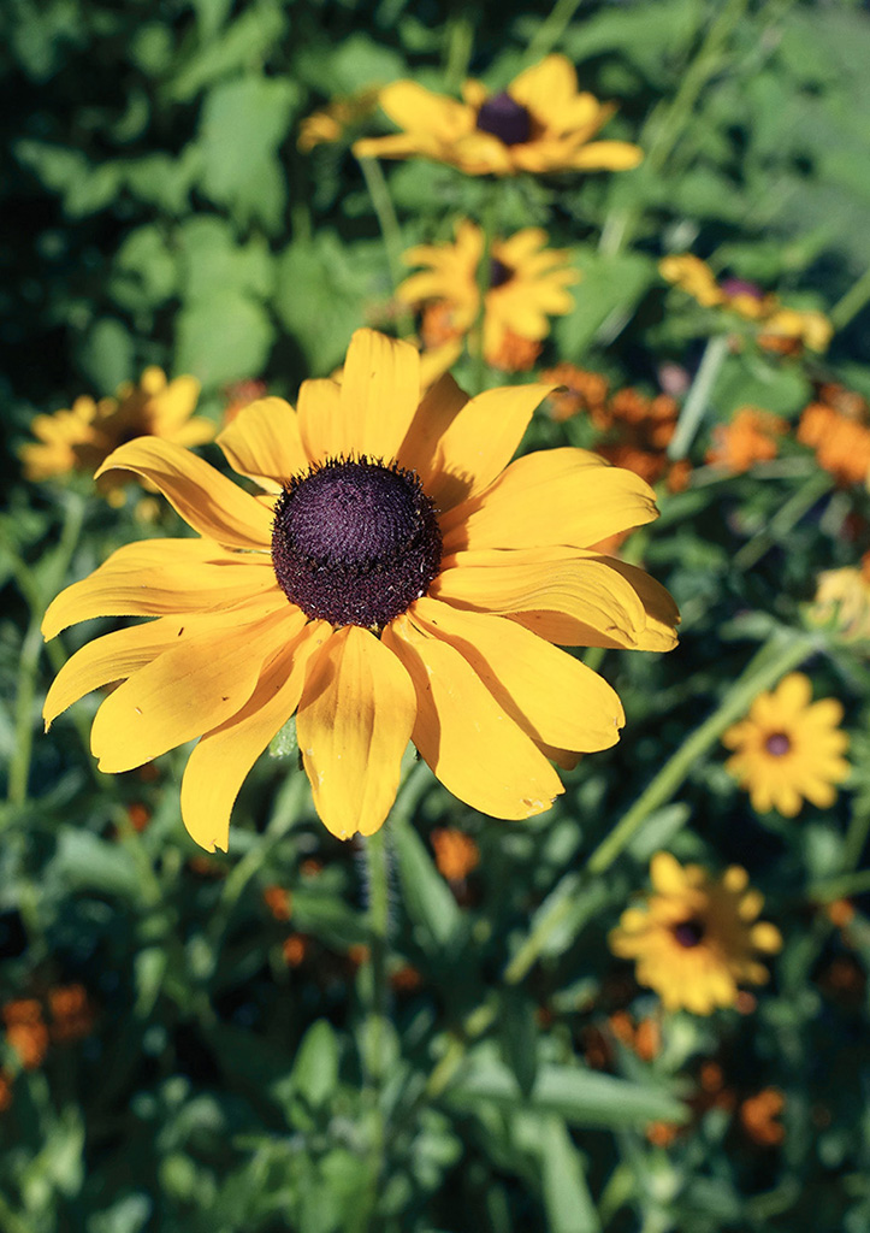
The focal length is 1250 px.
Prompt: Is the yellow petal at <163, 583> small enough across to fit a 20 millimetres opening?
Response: yep

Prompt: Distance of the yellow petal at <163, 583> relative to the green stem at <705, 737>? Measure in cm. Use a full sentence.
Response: The 3D distance between the green stem at <705, 737> and the yellow petal at <163, 583> comes to 9.5 centimetres.

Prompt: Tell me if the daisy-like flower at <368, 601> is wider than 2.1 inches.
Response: yep

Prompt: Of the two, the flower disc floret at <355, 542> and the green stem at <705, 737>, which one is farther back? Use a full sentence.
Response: Ranking the flower disc floret at <355, 542> and the green stem at <705, 737> by depth, the farther comes out as the green stem.

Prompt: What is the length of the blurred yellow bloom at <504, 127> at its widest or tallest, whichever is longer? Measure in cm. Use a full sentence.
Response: At its longest, the blurred yellow bloom at <504, 127> measures roughly 5.8 centimetres.

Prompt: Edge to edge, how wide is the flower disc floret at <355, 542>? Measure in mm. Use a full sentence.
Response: Measured across, the flower disc floret at <355, 542> comes to 21 millimetres.

